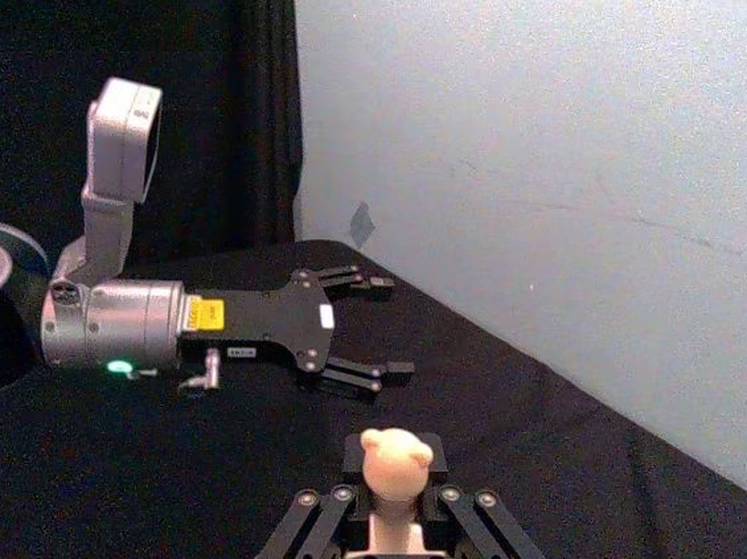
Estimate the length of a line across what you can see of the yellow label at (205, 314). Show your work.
Physical span ≈ 2.2 cm
Endpoints: (188, 314), (224, 314)
Apparent span = 224 − 188 = 36 px
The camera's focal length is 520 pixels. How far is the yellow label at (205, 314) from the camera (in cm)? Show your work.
Distance = focal length × physical span / apparent span = 520 × 2.2 / 36 = 31.8 cm
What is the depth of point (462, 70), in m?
0.581
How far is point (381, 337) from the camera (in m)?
0.595
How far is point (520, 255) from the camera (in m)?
0.561
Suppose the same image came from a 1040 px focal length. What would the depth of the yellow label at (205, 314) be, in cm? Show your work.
Distance = focal length × physical span / apparent span = 1040 × 2.2 / 36 = 63.6 cm
